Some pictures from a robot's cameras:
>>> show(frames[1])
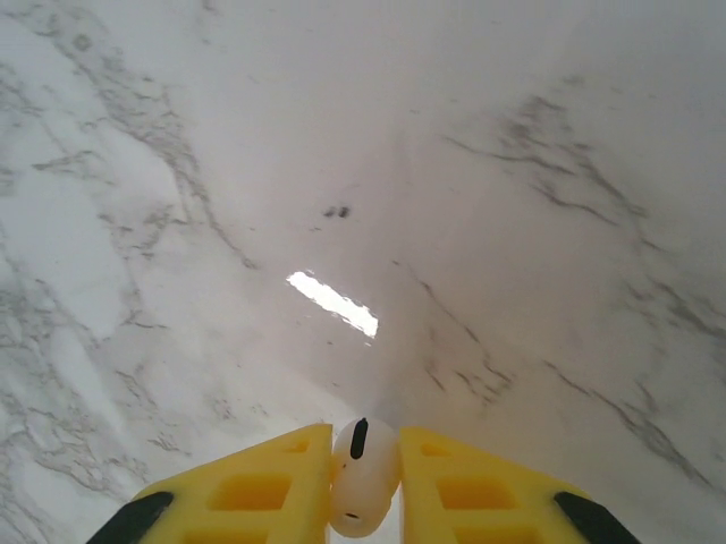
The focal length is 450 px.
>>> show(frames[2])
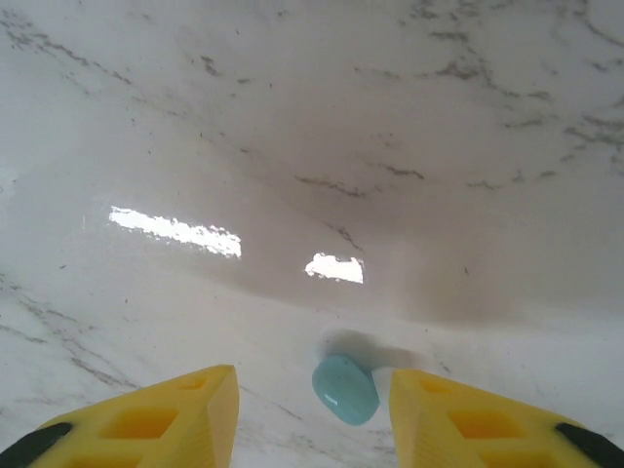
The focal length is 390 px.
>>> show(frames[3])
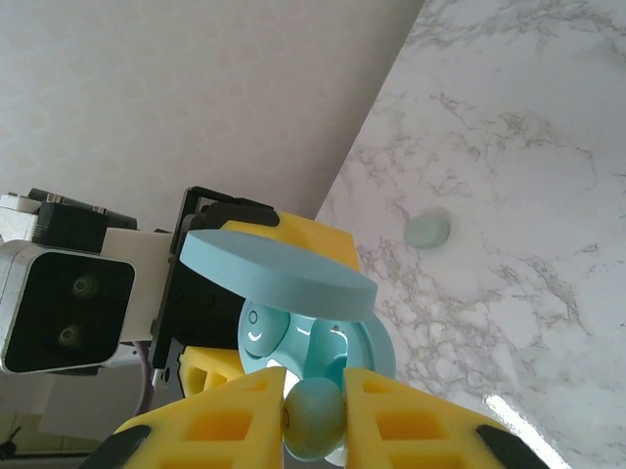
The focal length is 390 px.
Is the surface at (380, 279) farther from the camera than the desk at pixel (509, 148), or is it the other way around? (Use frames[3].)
The surface at (380, 279)
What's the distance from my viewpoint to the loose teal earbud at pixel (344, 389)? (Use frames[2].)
10.9cm
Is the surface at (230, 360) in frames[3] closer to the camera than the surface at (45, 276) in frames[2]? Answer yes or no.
No
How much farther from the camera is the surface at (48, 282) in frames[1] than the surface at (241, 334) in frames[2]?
2.4cm
